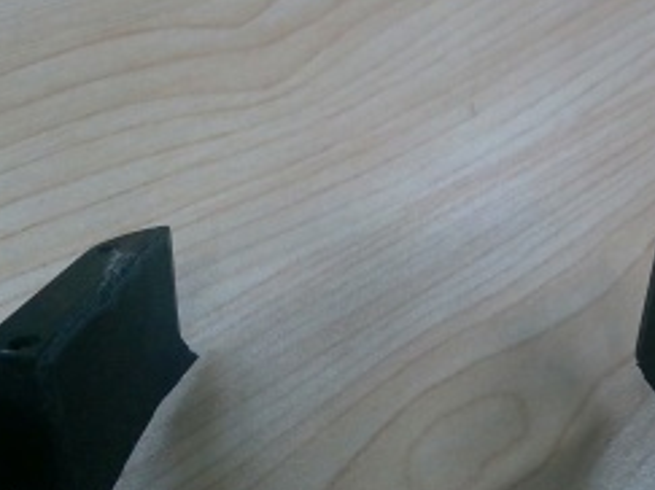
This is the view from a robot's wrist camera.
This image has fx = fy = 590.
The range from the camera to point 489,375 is 10.8 centimeters.
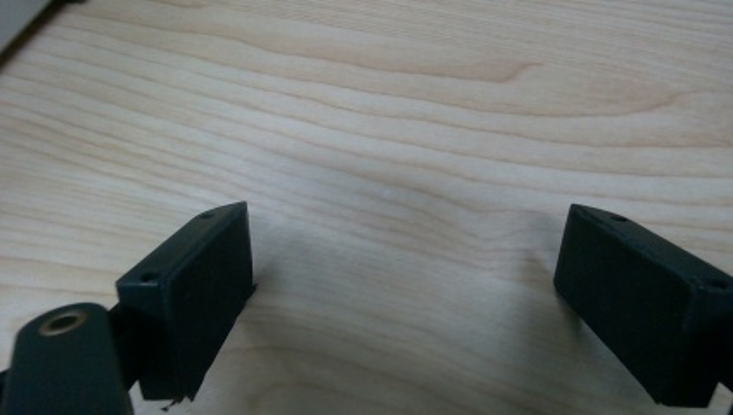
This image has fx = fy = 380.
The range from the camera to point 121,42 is 14.6 centimeters.
